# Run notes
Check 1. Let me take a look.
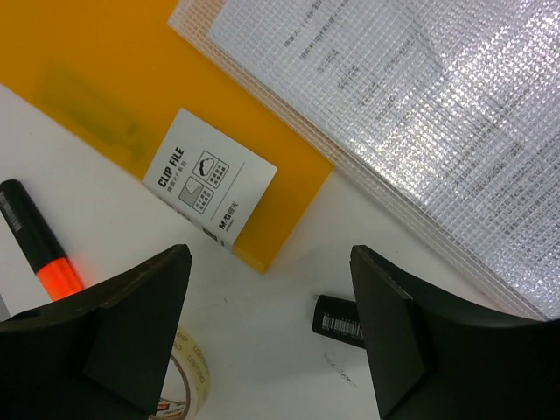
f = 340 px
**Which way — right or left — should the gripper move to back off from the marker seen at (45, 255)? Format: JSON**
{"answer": "right"}

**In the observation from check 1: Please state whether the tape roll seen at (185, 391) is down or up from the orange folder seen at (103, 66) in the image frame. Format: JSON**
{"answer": "down"}

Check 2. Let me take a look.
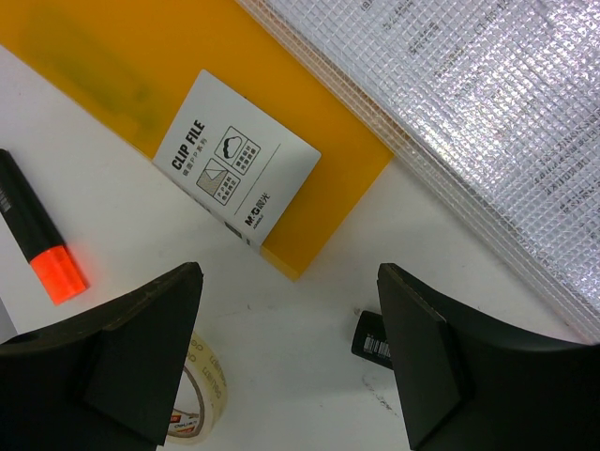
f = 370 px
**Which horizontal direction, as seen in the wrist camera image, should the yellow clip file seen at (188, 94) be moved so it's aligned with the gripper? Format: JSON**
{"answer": "right"}

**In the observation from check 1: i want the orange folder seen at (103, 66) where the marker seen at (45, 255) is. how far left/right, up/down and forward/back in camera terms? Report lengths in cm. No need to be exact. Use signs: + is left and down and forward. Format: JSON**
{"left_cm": 6, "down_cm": 13, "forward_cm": 3}

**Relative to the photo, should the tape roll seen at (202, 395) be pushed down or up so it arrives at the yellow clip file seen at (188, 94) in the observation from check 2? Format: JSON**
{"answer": "up"}

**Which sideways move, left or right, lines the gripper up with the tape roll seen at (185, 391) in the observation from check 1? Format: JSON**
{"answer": "left"}

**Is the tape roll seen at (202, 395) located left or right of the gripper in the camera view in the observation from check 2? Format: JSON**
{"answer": "left"}

